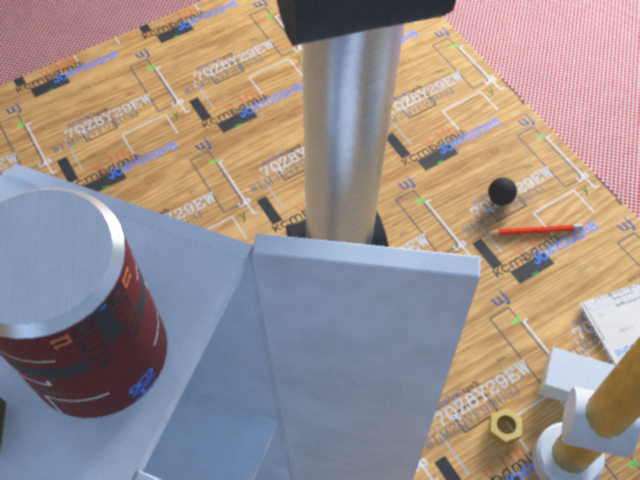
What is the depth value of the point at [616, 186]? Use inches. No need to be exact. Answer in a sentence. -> The depth is 86 inches.
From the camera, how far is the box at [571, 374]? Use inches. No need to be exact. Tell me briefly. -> About 40 inches.
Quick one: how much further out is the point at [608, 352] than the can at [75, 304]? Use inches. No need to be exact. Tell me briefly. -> by 29 inches
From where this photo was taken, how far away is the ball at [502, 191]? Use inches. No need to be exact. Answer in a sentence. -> It's about 46 inches away.
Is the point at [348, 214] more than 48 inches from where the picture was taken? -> No
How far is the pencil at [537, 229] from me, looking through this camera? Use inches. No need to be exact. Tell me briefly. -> 46 inches or so.
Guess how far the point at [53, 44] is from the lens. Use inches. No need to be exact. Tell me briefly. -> Looks like 98 inches.
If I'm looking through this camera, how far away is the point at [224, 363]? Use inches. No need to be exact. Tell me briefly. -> About 25 inches from the camera.
